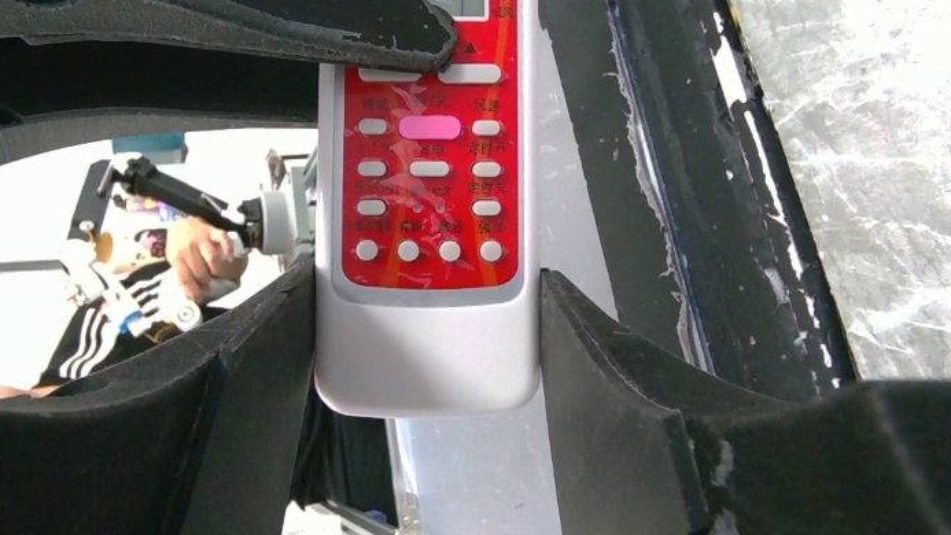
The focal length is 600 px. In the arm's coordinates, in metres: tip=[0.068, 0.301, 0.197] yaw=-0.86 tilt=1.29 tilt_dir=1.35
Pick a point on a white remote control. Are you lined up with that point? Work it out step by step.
White remote control: pixel (427, 239)
Spot straight below the gripper: (869, 252)
Error right in the image ≈ 0.011 m (measured parallel to the ground, though from here the point appears left of the landing spot)
Error up in the image ≈ 0.009 m
Image right, in the arm's axes = (cos(yaw), sin(yaw)) = (cos(-0.86), sin(-0.86)) = (0.652, -0.758)
Image up, in the arm's axes = (-sin(yaw), cos(yaw)) = (0.758, 0.652)
Move = error right · image right + error up · image up = 0.011 · (0.652, -0.758) + 0.009 · (0.758, 0.652) = (0.014, -0.002) m
Goal = tip + move = (0.068, 0.301) + (0.014, -0.002) = (0.082, 0.299) m
Length of the move = √(0.014² + (-0.002)²) = 0.014 m
Lined up (within 0.02 m)? 0.014 < 0.02, so yes
